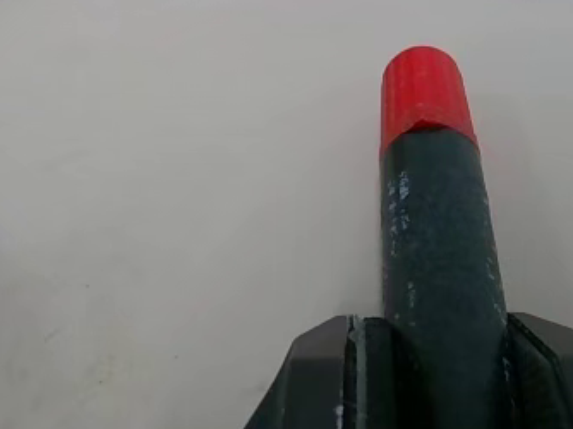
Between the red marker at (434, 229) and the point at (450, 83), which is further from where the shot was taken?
the point at (450, 83)
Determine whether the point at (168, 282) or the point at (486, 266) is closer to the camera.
the point at (486, 266)
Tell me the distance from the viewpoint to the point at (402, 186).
10 cm
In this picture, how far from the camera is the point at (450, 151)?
11 cm
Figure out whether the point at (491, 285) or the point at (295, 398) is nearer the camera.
the point at (295, 398)
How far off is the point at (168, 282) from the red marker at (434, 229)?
5 cm
